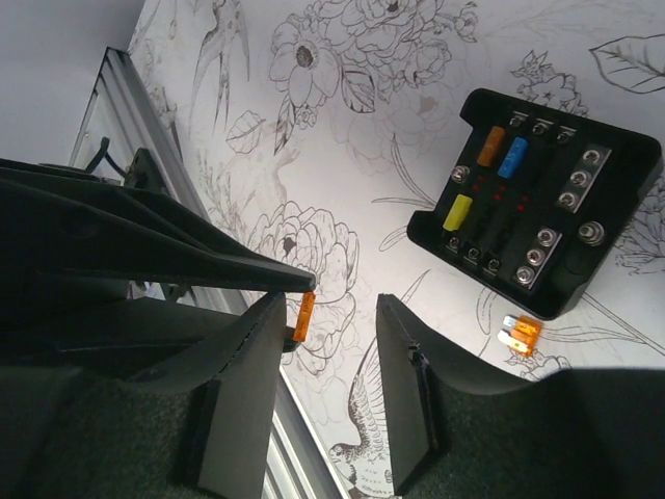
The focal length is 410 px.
Say how far the fuse box located at (535, 213) is from the bench located at (343, 156). (Unit: cm) Answer in JSON. Answer: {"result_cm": 15.2}
Can you measure the small orange fuse located at (304, 315) to the blue fuse located at (512, 158)? (Unit: cm) Answer in JSON. Answer: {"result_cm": 12.2}
How broad is the fuse box located at (535, 213)? (Unit: cm) Answer in JSON. Answer: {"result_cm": 8.8}
Give me the depth of the bench located at (343, 156). (Unit: cm) Answer in JSON. Answer: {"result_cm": 30.3}
